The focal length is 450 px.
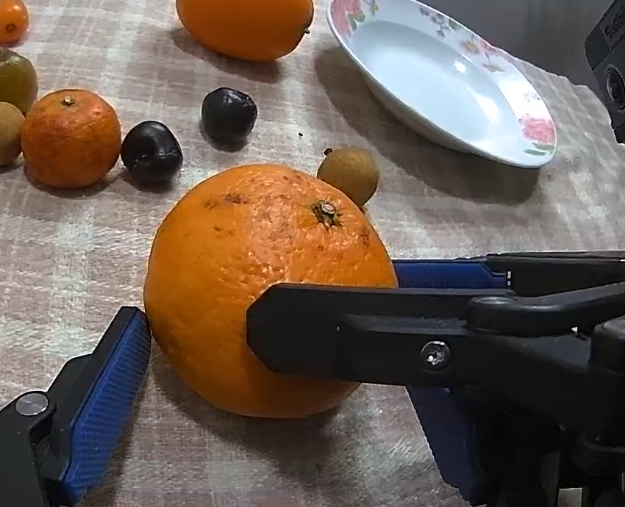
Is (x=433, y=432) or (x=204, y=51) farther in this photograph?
(x=204, y=51)

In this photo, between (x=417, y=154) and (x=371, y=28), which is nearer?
(x=417, y=154)

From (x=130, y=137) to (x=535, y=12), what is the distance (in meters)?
0.652

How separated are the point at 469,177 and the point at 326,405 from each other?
0.192 m

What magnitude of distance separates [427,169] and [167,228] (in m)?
0.175

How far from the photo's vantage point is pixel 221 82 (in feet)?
0.725

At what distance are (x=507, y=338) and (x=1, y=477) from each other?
8.2 centimetres

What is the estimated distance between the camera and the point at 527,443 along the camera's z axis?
0.224ft

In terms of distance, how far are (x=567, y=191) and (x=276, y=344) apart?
0.302 m

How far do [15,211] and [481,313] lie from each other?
0.491ft

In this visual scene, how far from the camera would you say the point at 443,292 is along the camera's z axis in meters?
0.081

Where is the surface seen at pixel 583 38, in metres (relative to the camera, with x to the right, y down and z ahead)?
(0.470, -0.342, 0.603)

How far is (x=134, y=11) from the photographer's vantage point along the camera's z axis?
227 millimetres

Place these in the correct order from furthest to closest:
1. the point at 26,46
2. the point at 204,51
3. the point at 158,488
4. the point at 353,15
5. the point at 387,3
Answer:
the point at 387,3, the point at 353,15, the point at 204,51, the point at 26,46, the point at 158,488

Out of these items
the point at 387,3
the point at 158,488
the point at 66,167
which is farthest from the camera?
the point at 387,3

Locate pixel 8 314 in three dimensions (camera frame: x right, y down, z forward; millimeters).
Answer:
(-94, 22, 118)

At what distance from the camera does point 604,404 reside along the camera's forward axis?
4.8 centimetres

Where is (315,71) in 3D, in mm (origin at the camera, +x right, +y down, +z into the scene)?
(3, -110, 259)

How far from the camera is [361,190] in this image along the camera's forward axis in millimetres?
188

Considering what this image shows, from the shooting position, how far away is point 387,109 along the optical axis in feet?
0.863

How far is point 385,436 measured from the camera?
0.147m

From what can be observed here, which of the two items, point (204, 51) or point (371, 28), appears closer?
point (204, 51)

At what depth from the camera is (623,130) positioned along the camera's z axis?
13.0 centimetres
